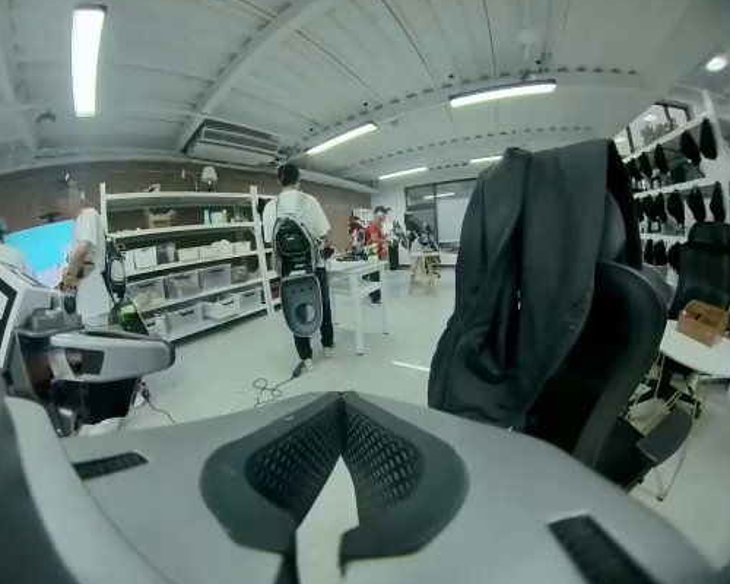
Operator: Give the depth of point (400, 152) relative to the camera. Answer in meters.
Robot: 4.54 m
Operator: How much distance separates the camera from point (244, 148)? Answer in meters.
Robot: 2.69 m
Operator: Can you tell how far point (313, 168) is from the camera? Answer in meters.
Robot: 4.52 m
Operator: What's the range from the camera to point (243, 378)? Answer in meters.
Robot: 1.68 m
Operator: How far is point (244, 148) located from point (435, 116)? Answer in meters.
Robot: 3.07 m
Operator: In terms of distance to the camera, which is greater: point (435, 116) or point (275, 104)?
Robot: point (435, 116)
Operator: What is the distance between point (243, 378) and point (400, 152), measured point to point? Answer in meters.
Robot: 5.24 m
